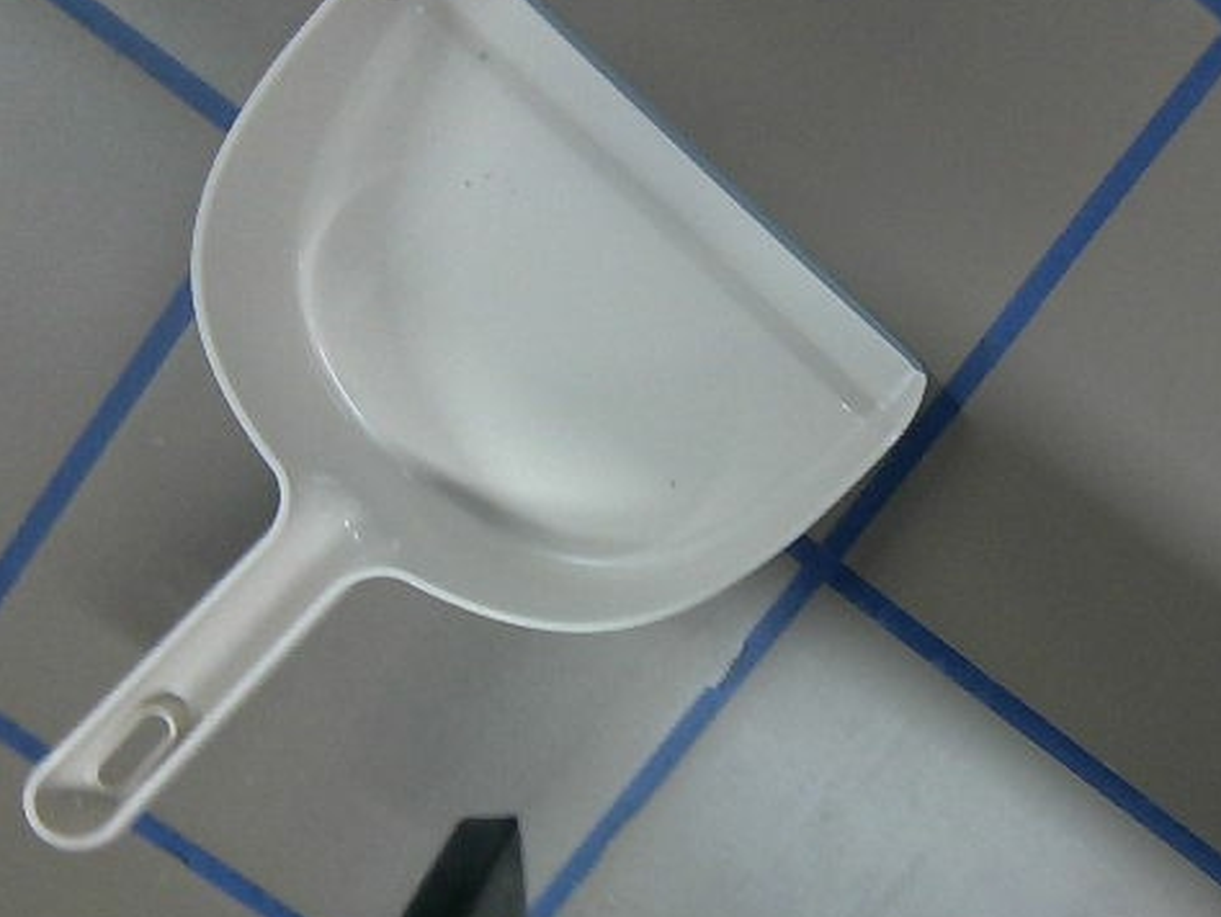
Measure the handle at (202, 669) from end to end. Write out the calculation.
Real size ≈ 16.8 cm
Edges: (44, 837), (354, 510)
Apparent size = sqrt((354 - 44)^2 + (837 - 510)^2) = 451 px
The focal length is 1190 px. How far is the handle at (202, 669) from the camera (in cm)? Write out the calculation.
Depth = focal length * real size / apparent size = 1190 * 16.8 / 451 = 44.3 cm
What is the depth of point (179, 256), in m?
0.423
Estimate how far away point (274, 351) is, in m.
0.423
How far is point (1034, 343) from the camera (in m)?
0.434
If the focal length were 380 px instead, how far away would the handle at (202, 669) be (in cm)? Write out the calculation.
Depth = focal length * real size / apparent size = 380 * 16.8 / 451 = 14.2 cm
